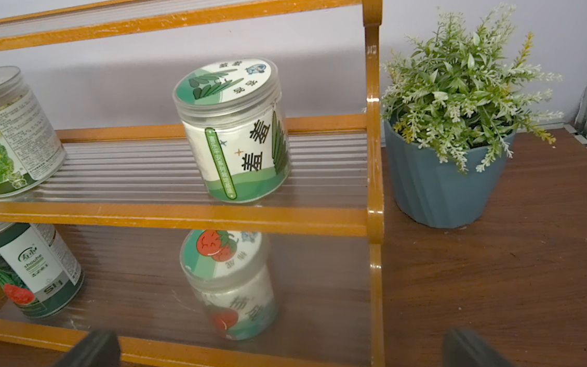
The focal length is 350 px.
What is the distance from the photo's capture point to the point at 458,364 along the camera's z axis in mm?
94

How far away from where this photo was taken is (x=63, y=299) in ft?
1.313

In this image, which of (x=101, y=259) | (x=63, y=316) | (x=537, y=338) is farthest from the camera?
(x=101, y=259)

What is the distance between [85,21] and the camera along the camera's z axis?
23.9cm

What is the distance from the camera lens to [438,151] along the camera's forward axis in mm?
351

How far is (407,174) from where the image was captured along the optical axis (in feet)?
1.337

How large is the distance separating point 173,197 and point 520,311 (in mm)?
344

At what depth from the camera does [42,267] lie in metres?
0.370

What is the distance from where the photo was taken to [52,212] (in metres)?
0.298

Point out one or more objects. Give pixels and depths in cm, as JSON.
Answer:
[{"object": "shelf", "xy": [128, 209], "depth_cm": 29.0}]

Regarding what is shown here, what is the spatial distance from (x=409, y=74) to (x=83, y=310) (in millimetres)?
459

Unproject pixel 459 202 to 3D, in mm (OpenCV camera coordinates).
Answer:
(181, 18, 407)

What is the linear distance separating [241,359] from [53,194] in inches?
9.42

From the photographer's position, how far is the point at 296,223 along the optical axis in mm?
258

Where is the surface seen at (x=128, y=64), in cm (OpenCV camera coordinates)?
(-26.7, -18.0, 52.9)

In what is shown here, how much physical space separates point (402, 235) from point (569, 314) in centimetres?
16.1

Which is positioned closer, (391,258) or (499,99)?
(499,99)

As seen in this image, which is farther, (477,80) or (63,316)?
(63,316)
